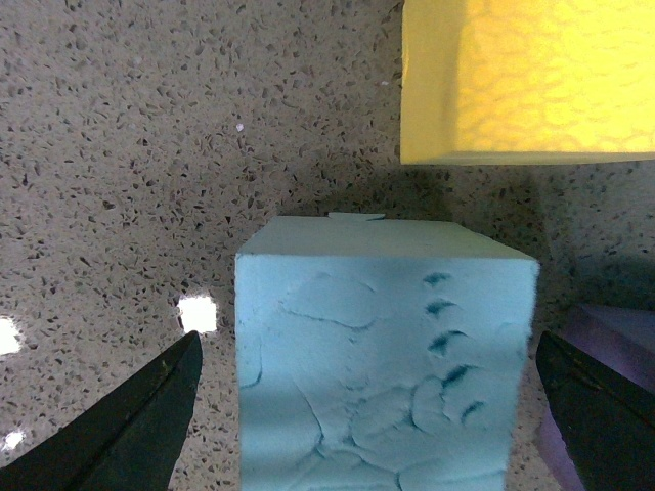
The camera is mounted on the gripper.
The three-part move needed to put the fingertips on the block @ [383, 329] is 0.2cm right, 1.9cm up and 1.7cm back.
